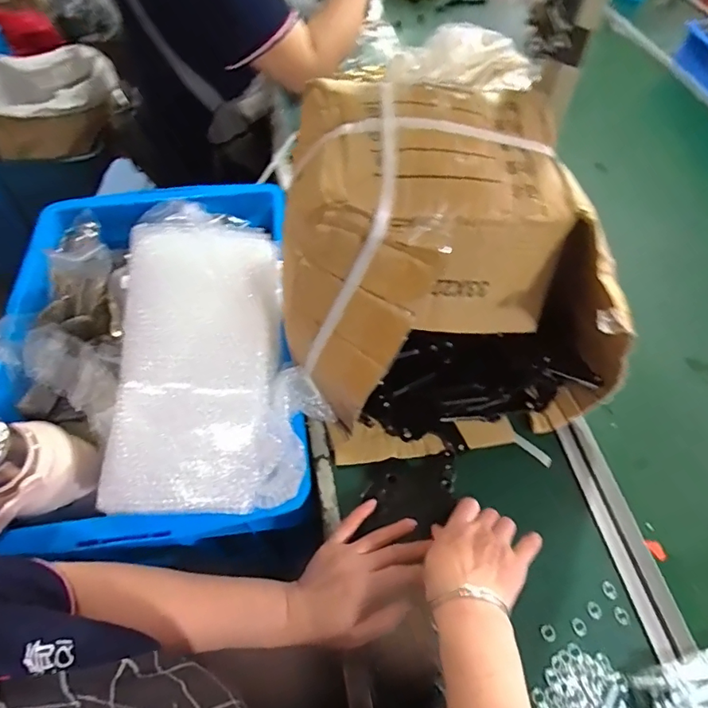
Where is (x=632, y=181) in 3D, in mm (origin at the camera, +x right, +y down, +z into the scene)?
(498, -309, 872)

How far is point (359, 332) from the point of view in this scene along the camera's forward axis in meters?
0.457

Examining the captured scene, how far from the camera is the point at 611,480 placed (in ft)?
1.805

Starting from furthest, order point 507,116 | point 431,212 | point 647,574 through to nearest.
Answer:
1. point 647,574
2. point 507,116
3. point 431,212

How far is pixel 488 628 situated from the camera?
1.184 feet

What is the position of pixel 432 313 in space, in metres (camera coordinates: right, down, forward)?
(0.072, -0.037, 0.447)

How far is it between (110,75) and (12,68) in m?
0.275

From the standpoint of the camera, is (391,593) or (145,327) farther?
(145,327)

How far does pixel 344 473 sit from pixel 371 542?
0.308 feet

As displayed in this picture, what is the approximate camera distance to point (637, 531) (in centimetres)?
52.0

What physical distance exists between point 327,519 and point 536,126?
1.438 ft

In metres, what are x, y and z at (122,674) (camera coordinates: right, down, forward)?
(-0.132, 0.183, 0.278)

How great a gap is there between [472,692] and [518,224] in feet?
1.160

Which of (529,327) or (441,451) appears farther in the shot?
(441,451)

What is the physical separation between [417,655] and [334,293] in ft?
1.093

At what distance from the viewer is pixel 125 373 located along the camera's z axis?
520 mm

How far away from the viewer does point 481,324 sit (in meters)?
0.466

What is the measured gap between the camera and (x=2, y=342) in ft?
1.957

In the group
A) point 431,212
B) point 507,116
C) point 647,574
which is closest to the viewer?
point 431,212

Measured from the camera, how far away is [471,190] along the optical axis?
0.402 m

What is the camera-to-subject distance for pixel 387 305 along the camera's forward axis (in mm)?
431

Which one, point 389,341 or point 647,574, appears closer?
point 389,341

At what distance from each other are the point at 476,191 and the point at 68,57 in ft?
4.694
